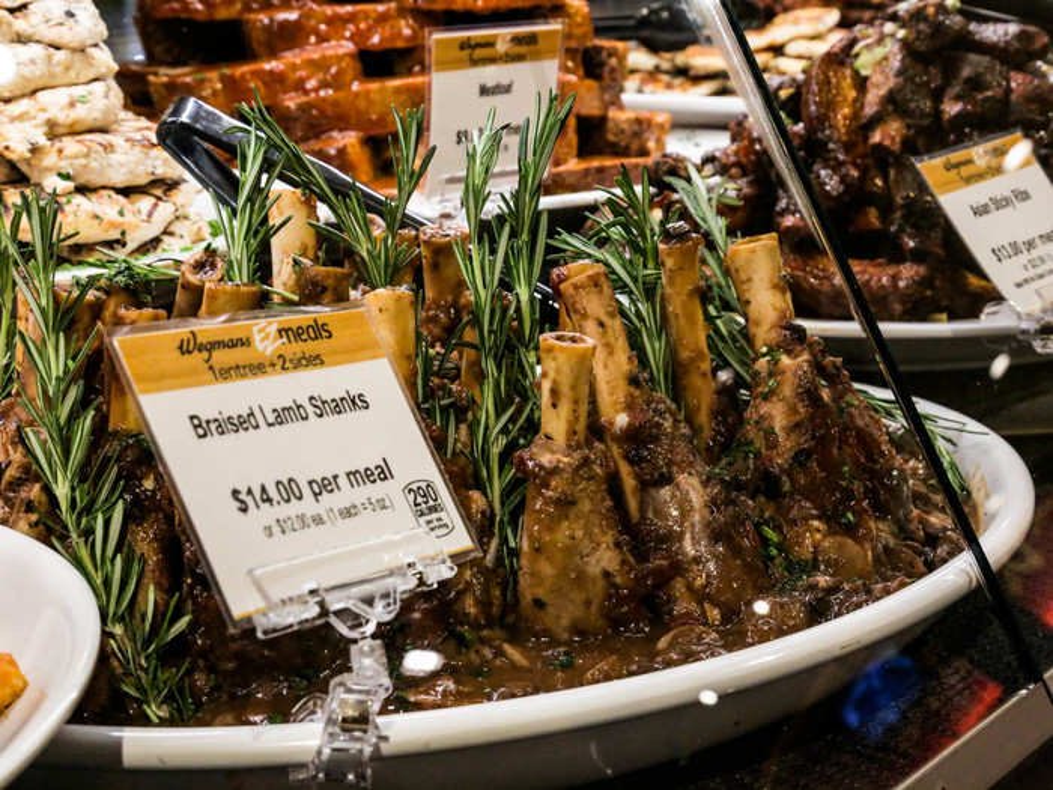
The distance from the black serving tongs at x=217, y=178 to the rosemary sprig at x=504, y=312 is 6 inches.
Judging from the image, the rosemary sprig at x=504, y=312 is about 7 inches long.
